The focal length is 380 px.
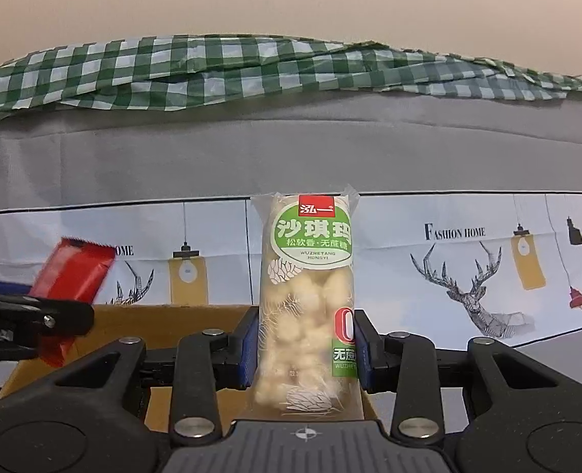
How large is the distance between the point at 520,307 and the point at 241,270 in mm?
484

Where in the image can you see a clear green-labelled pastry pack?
[308, 294]

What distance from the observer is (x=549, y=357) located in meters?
0.455

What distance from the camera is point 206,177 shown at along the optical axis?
589 mm

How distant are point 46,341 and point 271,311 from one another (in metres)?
0.113

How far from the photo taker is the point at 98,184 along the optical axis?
56.1 centimetres

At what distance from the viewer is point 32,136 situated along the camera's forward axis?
52.6 cm

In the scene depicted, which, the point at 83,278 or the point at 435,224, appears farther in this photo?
the point at 435,224

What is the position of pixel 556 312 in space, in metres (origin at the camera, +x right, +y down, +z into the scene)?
(0.480, 0.142, 0.561)

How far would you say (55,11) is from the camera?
60.7 cm

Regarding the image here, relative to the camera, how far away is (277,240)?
0.151 metres

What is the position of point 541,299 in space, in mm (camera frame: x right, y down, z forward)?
(462, 120, 588)

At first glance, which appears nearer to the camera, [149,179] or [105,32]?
[149,179]

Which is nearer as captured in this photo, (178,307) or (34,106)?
(178,307)

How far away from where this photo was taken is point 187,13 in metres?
0.667

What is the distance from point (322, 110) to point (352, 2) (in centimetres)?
32.5

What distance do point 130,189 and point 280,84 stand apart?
29.5cm

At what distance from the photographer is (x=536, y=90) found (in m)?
0.676
